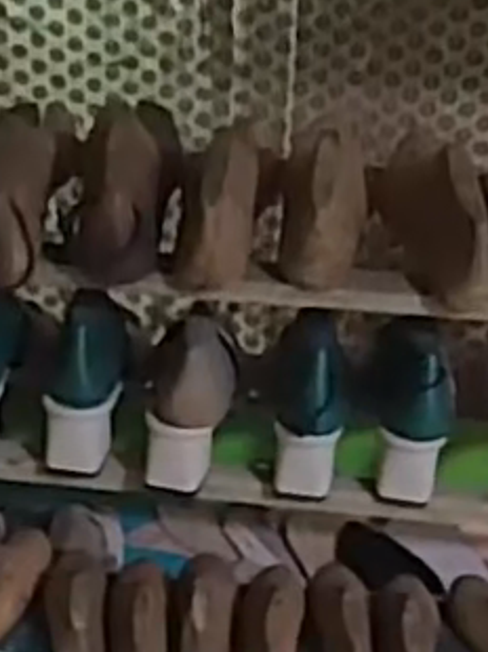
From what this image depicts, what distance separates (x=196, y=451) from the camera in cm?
103.2

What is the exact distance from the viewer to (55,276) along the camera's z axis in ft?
3.174

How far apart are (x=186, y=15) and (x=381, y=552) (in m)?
0.577

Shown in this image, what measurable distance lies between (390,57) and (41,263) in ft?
1.455

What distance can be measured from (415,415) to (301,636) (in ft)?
0.686

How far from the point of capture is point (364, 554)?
1.336 m

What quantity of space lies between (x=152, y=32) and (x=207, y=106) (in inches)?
3.38

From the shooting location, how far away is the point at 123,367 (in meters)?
1.119

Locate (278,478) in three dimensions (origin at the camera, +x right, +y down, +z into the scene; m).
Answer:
(0.028, 0.125, 1.037)

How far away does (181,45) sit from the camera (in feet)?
4.062

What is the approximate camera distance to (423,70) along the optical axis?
123.1 centimetres

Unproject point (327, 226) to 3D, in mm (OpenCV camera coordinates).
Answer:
(59, -71, 922)

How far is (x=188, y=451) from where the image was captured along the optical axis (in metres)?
1.027

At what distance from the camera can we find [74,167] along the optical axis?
106.7 cm

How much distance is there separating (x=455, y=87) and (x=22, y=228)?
49.5cm

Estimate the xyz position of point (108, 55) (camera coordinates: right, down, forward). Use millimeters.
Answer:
(-131, -259, 1252)

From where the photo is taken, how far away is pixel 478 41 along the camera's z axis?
3.971 ft
